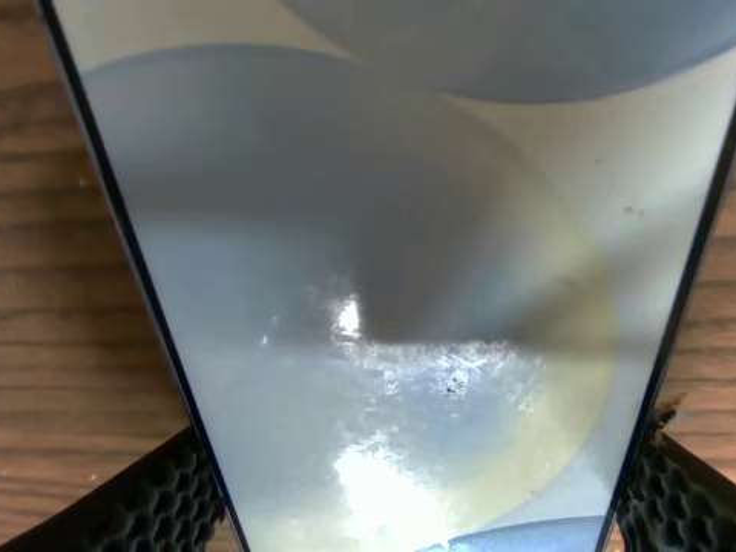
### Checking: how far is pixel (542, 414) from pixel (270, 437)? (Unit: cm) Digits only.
4.9

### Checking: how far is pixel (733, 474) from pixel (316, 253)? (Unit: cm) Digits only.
9.7

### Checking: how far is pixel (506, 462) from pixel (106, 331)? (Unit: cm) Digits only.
7.5

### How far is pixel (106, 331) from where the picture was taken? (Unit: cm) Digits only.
8.9

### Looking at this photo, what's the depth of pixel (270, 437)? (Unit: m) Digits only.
0.092

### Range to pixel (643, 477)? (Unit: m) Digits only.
0.089

